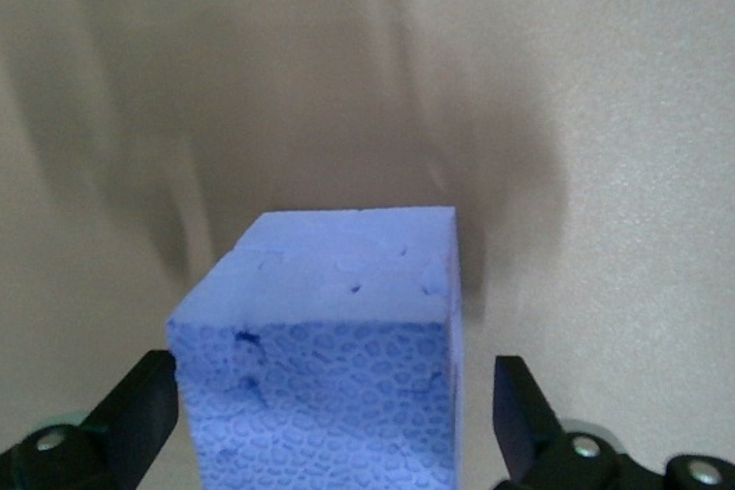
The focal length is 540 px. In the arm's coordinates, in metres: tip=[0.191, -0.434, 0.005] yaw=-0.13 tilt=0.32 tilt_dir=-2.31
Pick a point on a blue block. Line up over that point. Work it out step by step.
Blue block: at (315, 345)
Where the gripper would land: (348, 349)
Gap right in the picture ≈ 0.008 m (as if seen from straight overhead; perspective puts the point's pixel left of the landing spot)
Gap up in the picture ≈ 0.047 m
Picture right, in the arm's axes = (cos(yaw), sin(yaw)) = (cos(-0.13), sin(-0.13)) = (0.992, -0.130)
Picture up, in the arm's axes = (-sin(yaw), cos(yaw)) = (0.130, 0.992)
Move = gap right × picture right + gap up × picture up = 0.008 × (0.992, -0.130) + 0.047 × (0.130, 0.992) = (0.014, 0.046) m
Goal = tip + move = (0.191, -0.434) + (0.014, 0.046) = (0.205, -0.388) m
Distance to move = √(0.014² + 0.046²) = 0.048 m
Lined up before the move (within 0.02 m)? 0.048 ≥ 0.02, so no
